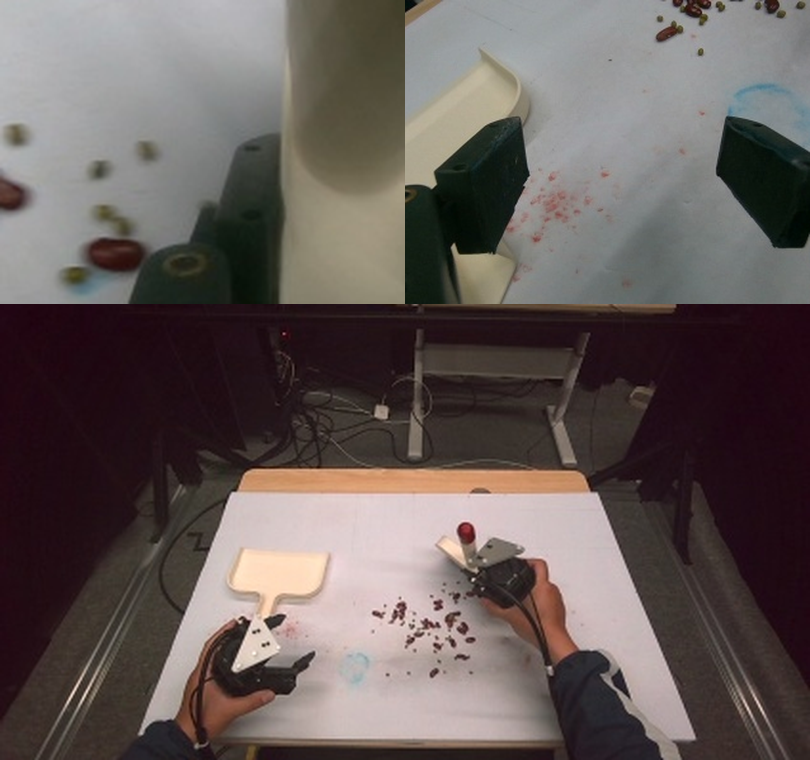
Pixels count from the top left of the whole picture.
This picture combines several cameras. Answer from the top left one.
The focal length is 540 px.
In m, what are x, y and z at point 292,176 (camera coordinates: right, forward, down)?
(0.017, 0.096, 0.004)

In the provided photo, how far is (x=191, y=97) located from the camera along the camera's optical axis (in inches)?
7.05

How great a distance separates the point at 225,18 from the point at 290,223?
4.91 inches

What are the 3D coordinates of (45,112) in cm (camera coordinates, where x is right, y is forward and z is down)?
(-4.4, 16.7, -1.1)

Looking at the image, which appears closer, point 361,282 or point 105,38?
point 361,282

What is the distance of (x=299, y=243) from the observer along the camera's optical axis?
8.7cm

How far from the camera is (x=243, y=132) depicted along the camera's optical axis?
177 mm

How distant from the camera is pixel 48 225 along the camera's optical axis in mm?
150

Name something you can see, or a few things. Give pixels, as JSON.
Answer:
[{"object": "brush handle", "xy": [376, 117]}]

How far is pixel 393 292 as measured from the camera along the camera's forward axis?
78mm

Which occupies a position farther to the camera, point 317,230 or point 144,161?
point 144,161

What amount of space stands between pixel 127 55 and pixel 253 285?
0.118 meters

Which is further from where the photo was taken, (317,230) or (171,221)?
(171,221)

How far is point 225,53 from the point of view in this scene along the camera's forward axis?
19.1 cm

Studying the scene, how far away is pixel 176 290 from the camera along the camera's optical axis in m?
0.069

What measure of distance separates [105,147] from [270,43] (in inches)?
2.89

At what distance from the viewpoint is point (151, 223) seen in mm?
156
